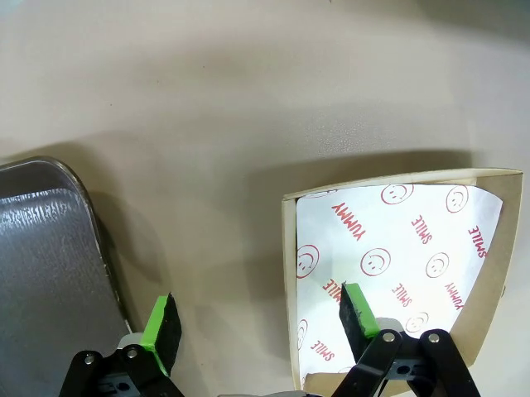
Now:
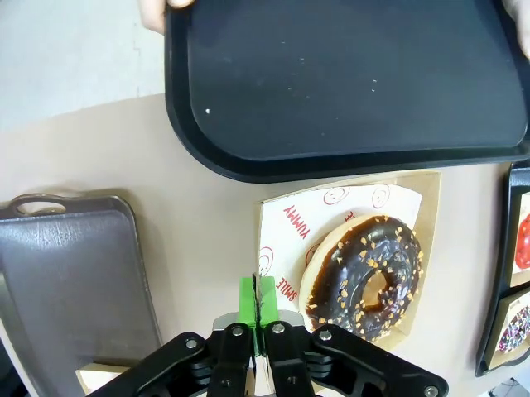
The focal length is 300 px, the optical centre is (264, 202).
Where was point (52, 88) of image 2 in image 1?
out of view
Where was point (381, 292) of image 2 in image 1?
out of view
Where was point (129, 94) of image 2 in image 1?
out of view
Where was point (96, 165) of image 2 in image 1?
[27, 101]
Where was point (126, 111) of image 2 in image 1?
out of view
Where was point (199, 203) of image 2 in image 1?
[242, 165]
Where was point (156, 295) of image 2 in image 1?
hidden
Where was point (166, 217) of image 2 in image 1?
[165, 199]
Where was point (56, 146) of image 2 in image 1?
out of view
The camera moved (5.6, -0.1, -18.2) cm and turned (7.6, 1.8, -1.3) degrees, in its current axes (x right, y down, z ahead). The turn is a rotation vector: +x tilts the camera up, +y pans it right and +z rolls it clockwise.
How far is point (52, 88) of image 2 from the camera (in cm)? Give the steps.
Same point in image 1: out of view, so can't triangulate
Estimated depth ≈ 29.5 cm
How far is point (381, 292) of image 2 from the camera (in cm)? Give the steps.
Same point in image 1: out of view, so can't triangulate
Estimated depth ≈ 18.0 cm
